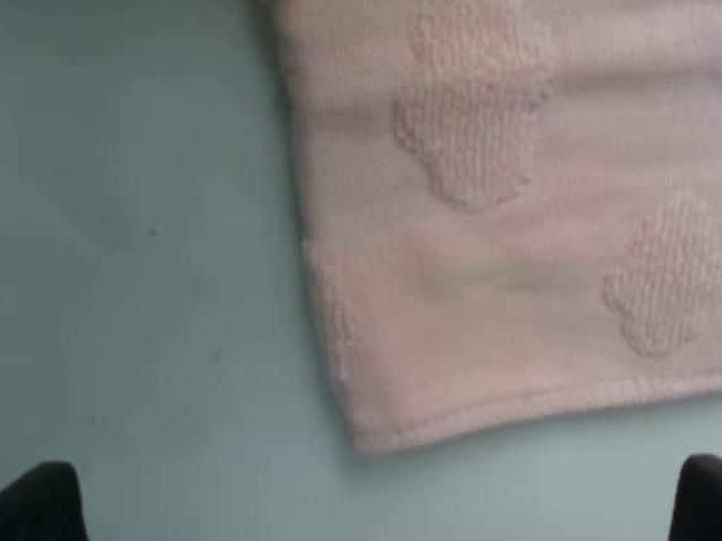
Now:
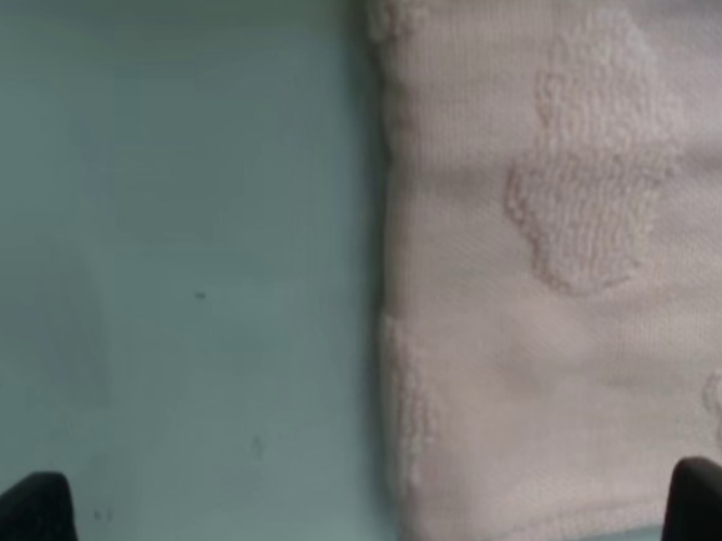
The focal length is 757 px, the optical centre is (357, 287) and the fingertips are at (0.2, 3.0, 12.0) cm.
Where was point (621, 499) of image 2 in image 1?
[536, 388]
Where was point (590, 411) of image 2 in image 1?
[498, 313]
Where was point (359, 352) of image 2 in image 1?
[290, 273]
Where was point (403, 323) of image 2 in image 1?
[317, 245]
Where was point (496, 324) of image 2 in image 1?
[402, 242]
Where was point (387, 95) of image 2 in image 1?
[280, 48]
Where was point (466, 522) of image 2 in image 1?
[392, 412]
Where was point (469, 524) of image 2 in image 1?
[395, 413]
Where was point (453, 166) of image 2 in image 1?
[339, 105]
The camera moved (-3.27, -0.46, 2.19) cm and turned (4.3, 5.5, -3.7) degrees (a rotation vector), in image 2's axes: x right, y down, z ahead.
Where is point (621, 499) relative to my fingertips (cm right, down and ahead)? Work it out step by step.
Same point in image 1: (536, 388)
Lens distortion: small
Corrected for the turn = (536, 388) rotated by (-4.3, -5.5, 3.7) degrees = (454, 453)
Shift in x = 454 - 621 = -167 px
Pixels from centre = 454 - 357 = 97 px
Depth = (focal length × move right - pixels from centre × move ahead) / shift = (757 × (-3.27) - 97 × 2.19) / (-167) = (-2475.39 - 212.43) / (-167) = -2687.82 / (-167) = 16.1 cm
Right of the camera = (x - centre x) × depth / focal length = (621 - 357) × 16.1 / 757 = 5.6 cm
Down from the camera = (y - centre y) × depth / focal length = (499 - 287) × 16.1 / 757 = 4.5 cm
From the fingertips = (right, down, depth) - fingertips = (5.6, 4.5, 16.1) - (0.2, 3.0, 12.0) = (5.4, 1.5, 4.1) cm
If I closed now, would that point be between the fingertips? no
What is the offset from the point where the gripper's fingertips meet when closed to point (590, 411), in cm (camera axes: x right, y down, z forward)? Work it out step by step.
Same point in image 1: (498, 313)
Lens distortion: small
Corrected for the turn = (498, 313) rotated by (-4.3, -5.5, 3.7) degrees = (421, 376)
Shift in x = 421 - 590 = -169 px
Pixels from centre = 421 - 357 = 64 px
Depth = (focal length × move right - pixels from centre × move ahead) / shift = (757 × (-3.27) - 64 × 2.19) / (-169) = (-2475.39 - 140.16) / (-169) = -2615.55 / (-169) = 15.5 cm
Right of the camera = (x - centre x) × depth / focal length = (590 - 357) × 15.5 / 757 = 4.8 cm
Down from the camera = (y - centre y) × depth / focal length = (411 - 287) × 15.5 / 757 = 2.5 cm
From the fingertips = (right, down, depth) - fingertips = (4.8, 2.5, 15.5) - (0.2, 3.0, 12.0) = (4.6, -0.5, 3.5) cm
If I closed now, would that point be between the fingertips? no
